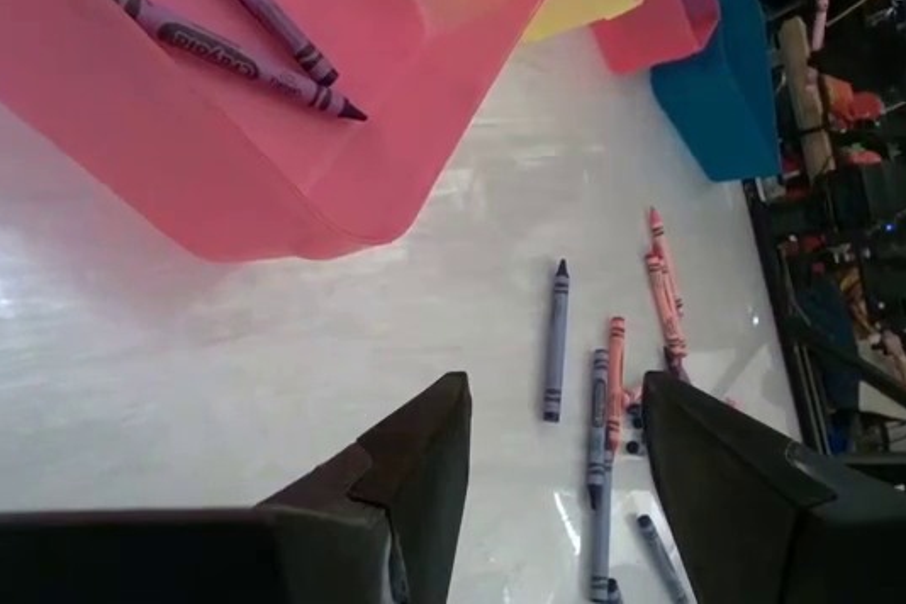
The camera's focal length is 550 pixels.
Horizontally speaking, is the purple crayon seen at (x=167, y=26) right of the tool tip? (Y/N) N.
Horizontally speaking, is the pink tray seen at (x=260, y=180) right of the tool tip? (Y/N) N.
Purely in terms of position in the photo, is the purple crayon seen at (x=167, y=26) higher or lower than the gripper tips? Higher.
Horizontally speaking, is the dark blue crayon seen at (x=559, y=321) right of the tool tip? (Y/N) Y.
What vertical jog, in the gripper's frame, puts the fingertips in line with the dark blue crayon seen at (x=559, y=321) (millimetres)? 58 millimetres down.
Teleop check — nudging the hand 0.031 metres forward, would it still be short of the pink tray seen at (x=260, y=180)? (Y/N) N.
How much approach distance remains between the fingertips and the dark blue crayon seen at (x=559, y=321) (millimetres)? ~188 millimetres.
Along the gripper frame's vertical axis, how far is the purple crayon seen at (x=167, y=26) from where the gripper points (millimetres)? 76 millimetres up.
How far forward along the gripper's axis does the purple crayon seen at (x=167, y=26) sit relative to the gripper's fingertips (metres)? ~0.072 metres.
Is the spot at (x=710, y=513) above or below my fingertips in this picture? Below.
